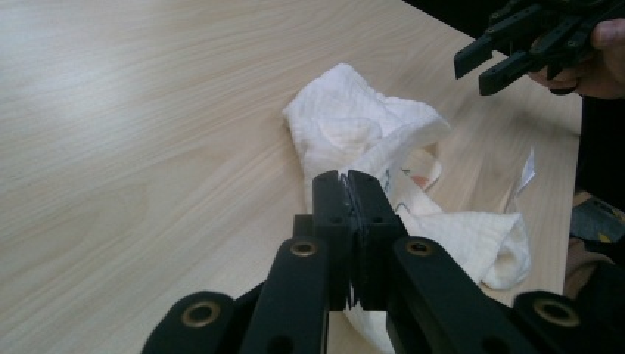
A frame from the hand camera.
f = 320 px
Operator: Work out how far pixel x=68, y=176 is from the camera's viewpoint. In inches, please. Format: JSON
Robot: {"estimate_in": 7.4}
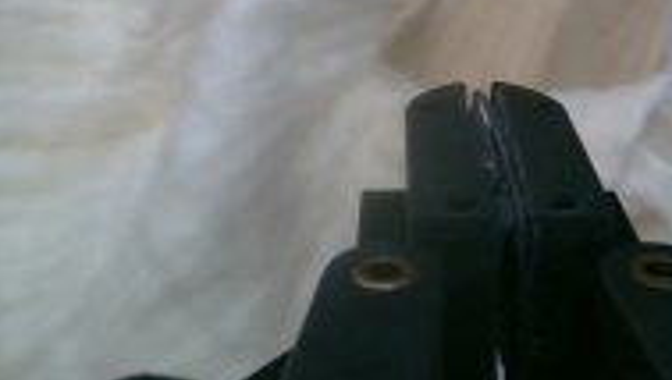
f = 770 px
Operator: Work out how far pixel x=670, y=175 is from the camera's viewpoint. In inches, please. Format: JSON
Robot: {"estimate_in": 6.5}
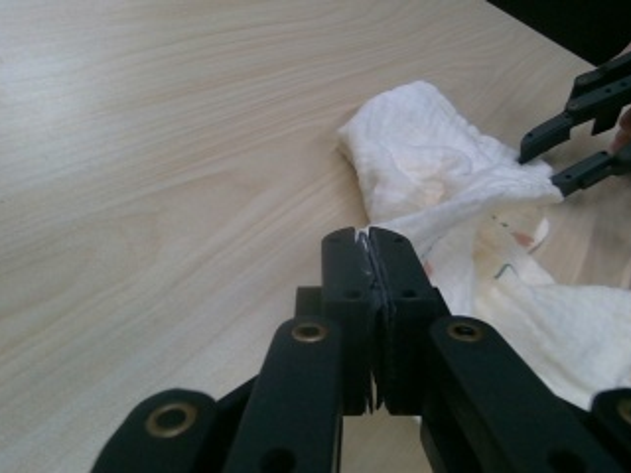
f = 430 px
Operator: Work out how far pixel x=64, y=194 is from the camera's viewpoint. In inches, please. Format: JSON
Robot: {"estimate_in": 7.3}
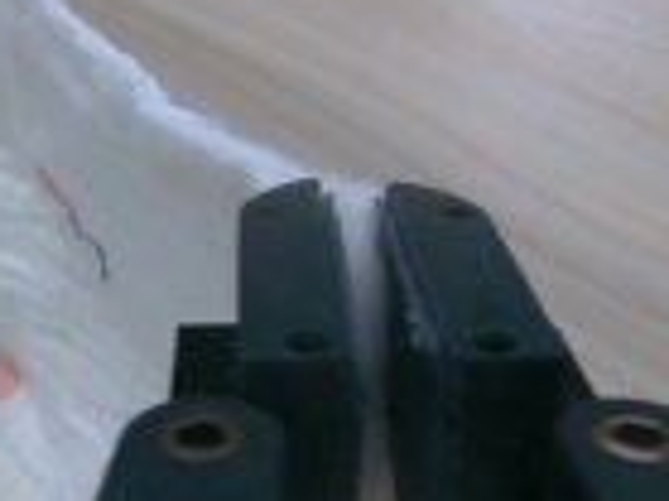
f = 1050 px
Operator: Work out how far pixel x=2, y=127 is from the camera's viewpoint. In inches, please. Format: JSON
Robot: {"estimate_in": 8.1}
